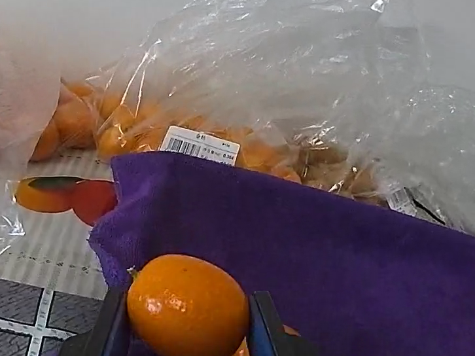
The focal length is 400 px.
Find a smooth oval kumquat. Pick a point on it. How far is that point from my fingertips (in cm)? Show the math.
Where the fingertips would meet: pixel (186, 304), depth ≈ 13.1 cm
Smooth oval kumquat: pixel (186, 307), depth ≈ 10.2 cm
Forward = object depth - fingertip depth = 10.2 - 13.1 = -2.9 cm
Right of the fingertips ≈ 0.0 cm
Down from the fingertips ≈ -0.7 cm
Straight-line distance = √(forward² + right² + down²) = √((-2.9)² + 0.0² + (-0.7)²) = 3.0 cm
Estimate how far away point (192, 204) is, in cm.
25.1
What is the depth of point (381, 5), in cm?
23.1
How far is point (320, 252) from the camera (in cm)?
26.3
